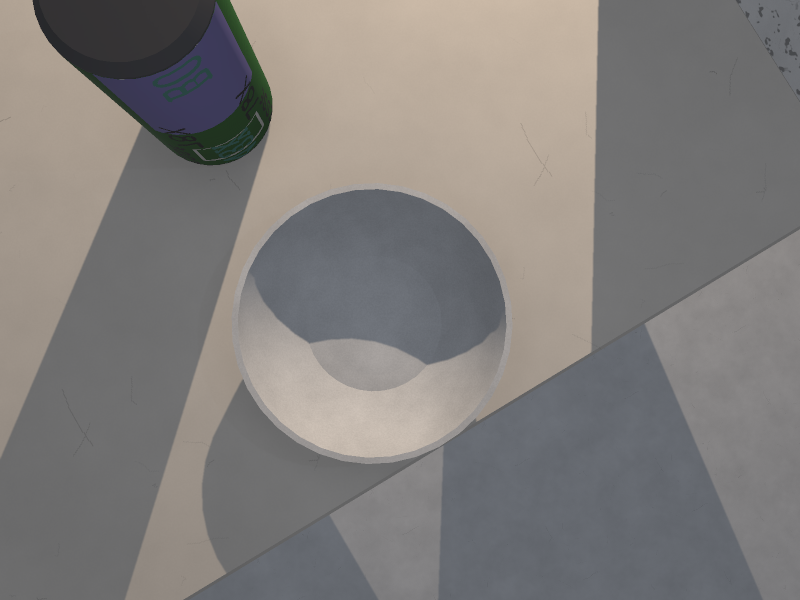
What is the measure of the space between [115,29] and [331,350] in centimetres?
17.9

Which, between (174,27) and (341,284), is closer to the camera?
(174,27)

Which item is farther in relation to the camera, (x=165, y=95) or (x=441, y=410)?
(x=441, y=410)

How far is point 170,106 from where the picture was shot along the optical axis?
0.252 meters

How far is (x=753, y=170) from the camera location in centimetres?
34.7

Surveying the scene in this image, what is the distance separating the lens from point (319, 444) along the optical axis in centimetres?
29.7

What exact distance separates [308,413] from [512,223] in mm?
150

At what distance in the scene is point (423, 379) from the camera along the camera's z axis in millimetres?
329

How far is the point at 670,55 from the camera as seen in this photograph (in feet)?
1.148

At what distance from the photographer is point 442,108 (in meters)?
0.345

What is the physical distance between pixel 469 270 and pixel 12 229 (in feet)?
0.812

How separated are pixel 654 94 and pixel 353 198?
18.3 cm

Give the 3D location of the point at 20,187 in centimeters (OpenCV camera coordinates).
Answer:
(-20.7, -6.1, 33.7)

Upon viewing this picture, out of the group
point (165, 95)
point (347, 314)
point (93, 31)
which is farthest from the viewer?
point (347, 314)

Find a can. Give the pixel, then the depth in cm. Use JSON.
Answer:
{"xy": [169, 69], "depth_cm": 22.5}

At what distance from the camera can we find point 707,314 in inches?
45.17

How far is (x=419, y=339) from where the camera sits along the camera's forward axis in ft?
1.093

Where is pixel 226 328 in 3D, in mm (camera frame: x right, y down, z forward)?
(-94, 15, 335)
